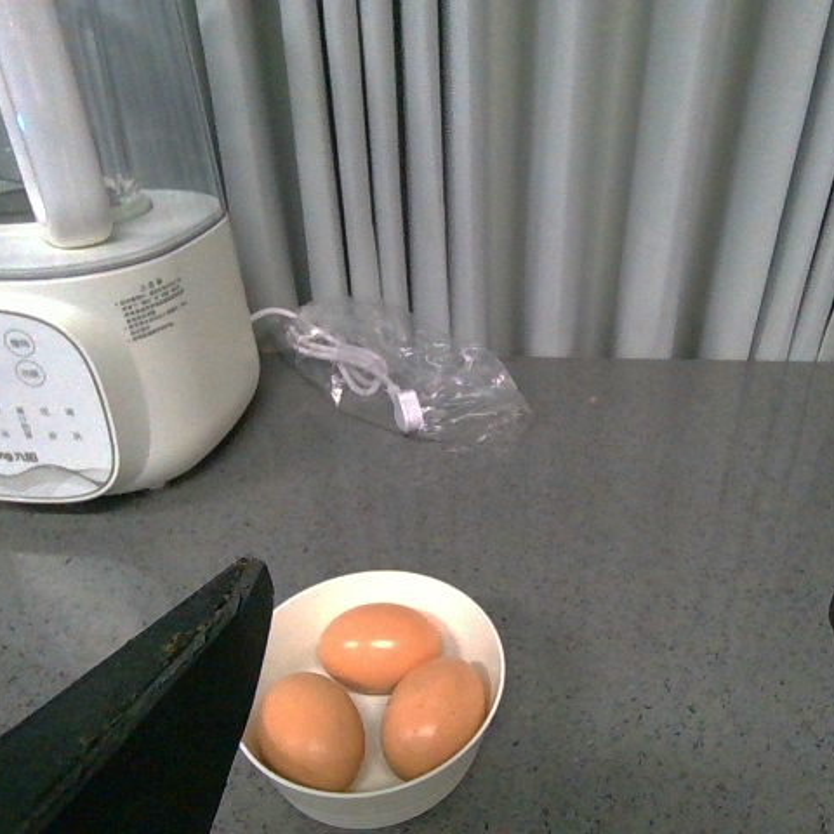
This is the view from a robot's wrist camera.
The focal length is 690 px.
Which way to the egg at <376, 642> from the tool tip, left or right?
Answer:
Left.
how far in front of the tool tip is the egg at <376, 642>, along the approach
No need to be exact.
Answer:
About 15 cm along the axis.
